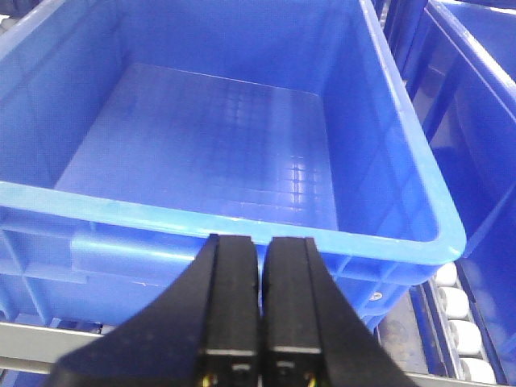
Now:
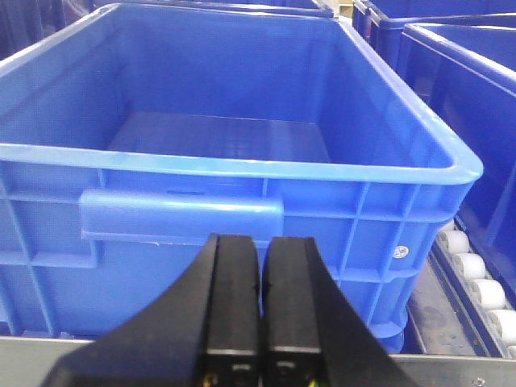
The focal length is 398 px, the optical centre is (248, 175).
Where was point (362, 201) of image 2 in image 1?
[343, 266]
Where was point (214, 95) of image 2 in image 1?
[218, 55]
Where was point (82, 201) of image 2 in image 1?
[73, 243]
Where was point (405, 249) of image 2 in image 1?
[379, 295]
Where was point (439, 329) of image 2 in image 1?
[400, 345]
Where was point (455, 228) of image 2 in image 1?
hidden
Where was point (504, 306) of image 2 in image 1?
[465, 316]
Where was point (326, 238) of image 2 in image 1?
hidden
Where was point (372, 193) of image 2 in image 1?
[354, 259]
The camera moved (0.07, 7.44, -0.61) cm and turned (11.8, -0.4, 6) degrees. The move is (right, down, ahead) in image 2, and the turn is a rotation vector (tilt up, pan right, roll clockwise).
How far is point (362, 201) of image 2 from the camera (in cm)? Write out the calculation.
Match in image 1: (343, 266)
Lens distortion: small
Without the rotation = (343, 266) rotated by (-11.8, 0.4, -6) degrees = (367, 346)
Disparity in y = 346 - 201 = 145 px
Pixels from centre = 346 - 175 = 171 px
Depth = (focal length * move down - pixels from centre * move ahead) / disparity = (398 * 7.44 - 171 * (-0.61)) / 145 = (2961.12 - (-104.31)) / 145 = 3065.43 / 145 = 21.1 cm
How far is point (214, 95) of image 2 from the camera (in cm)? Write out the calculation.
Match in image 1: (218, 55)
Lens distortion: small
Without the rotation = (218, 55) rotated by (-11.8, 0.4, -6) degrees = (214, 144)
Disparity in y = 144 - 95 = 49 px
Pixels from centre = 144 - 175 = -31 px
Depth = (focal length * move down - pixels from centre * move ahead) / disparity = (398 * 7.44 - (-31) * (-0.61)) / 49 = (2961.12 - 18.91) / 49 = 2942.21 / 49 = 60.0 cm
